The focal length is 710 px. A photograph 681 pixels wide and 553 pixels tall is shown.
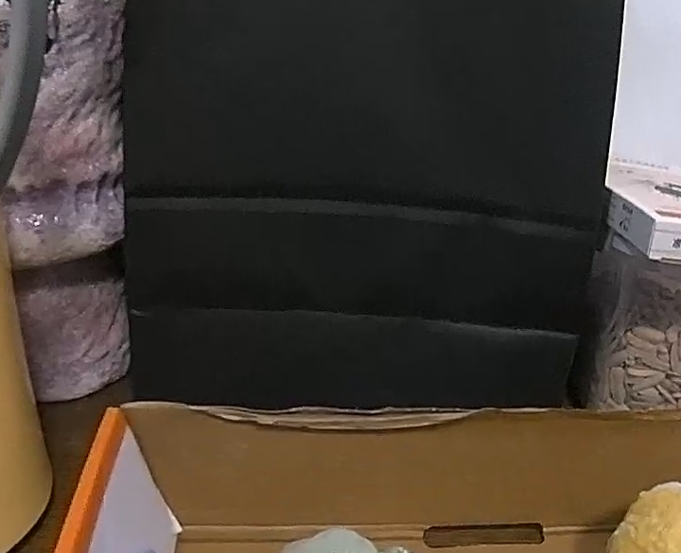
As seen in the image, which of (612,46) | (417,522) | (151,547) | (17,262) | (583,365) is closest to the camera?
(151,547)

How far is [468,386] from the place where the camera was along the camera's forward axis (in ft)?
1.300

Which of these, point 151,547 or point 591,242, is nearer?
point 151,547

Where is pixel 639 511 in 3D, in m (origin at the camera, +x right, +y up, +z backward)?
(0.125, -0.091, -0.259)

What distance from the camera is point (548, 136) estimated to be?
35.1cm

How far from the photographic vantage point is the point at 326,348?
0.394 meters

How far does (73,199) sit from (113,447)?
16.8cm

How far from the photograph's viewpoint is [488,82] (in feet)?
1.134

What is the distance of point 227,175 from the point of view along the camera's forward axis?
14.46 inches

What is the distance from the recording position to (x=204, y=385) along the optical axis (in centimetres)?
39.9

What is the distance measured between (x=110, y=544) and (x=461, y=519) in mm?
164

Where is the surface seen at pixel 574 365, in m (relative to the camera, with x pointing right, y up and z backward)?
(0.146, -0.051, -0.418)

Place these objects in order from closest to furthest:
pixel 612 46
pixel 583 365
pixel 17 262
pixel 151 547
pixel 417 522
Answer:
pixel 151 547
pixel 417 522
pixel 612 46
pixel 17 262
pixel 583 365

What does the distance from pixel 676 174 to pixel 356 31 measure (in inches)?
9.31

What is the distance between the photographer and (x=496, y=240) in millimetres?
372

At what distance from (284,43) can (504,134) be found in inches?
4.73

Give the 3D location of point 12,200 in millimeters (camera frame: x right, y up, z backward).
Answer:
(-173, 47, -348)

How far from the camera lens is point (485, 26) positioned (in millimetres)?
337

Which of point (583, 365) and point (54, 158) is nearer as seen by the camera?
point (54, 158)

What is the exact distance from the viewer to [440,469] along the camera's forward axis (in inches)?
11.60

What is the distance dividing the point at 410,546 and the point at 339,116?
0.704ft

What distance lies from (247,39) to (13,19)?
5.71 inches

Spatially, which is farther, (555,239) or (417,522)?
(555,239)
